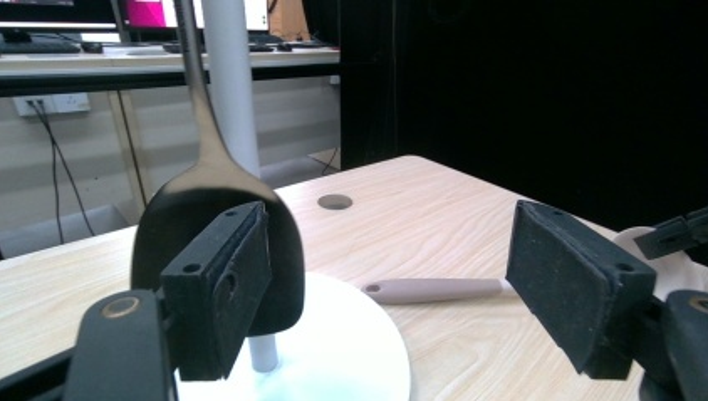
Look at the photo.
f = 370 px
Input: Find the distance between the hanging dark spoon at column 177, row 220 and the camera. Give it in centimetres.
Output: approx. 15 cm
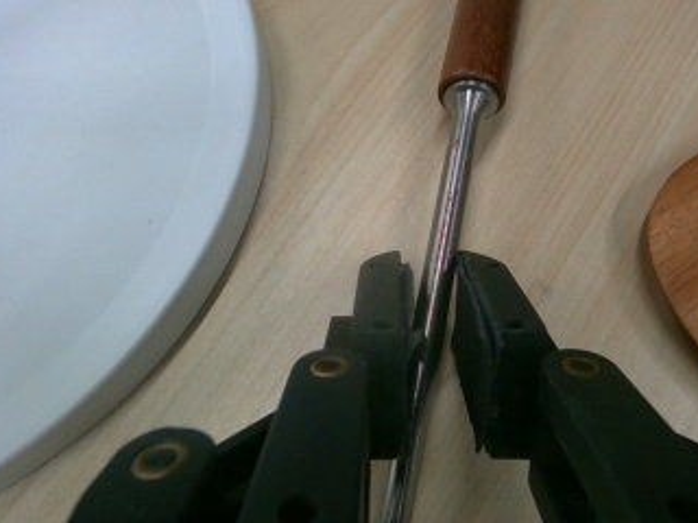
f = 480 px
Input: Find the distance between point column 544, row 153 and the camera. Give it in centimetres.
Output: approx. 13 cm
